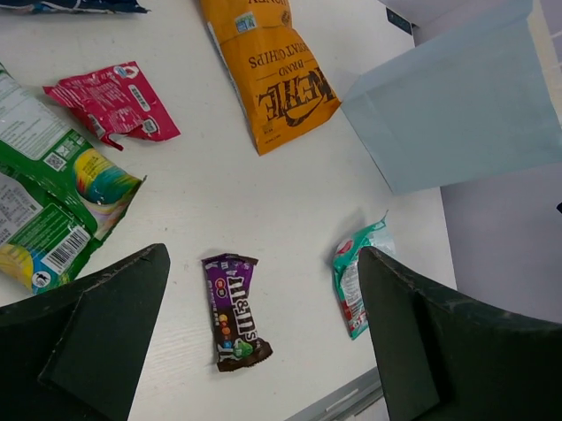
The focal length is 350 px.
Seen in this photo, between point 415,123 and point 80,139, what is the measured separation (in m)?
0.453

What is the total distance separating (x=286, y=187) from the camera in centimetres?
47.7

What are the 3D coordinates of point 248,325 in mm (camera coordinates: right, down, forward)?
(-35, 122, 363)

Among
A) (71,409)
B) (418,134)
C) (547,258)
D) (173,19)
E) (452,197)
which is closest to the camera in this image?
(71,409)

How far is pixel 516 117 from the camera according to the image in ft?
1.499

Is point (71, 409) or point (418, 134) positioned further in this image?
point (418, 134)

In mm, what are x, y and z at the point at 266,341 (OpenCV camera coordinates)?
(-17, 159, 418)

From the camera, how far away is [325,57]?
58.3 centimetres

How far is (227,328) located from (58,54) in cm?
30.9

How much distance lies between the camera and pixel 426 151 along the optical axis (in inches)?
22.11

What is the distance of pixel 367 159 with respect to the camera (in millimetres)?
620

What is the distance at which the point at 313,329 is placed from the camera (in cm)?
47.4

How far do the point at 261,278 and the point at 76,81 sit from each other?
282 mm

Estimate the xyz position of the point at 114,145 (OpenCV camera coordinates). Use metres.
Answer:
(-0.147, -0.057, 0.303)

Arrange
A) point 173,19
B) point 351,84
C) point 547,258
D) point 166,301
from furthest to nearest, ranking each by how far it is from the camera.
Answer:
point 547,258 → point 351,84 → point 173,19 → point 166,301

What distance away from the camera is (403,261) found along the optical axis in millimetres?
650

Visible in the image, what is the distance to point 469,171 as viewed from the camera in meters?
0.551

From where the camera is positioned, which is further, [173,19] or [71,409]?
[173,19]

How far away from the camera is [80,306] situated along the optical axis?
8.3cm

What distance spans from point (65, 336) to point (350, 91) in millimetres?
596

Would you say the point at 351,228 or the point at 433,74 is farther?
the point at 351,228

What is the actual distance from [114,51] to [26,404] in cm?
36.1

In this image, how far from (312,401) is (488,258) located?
566mm
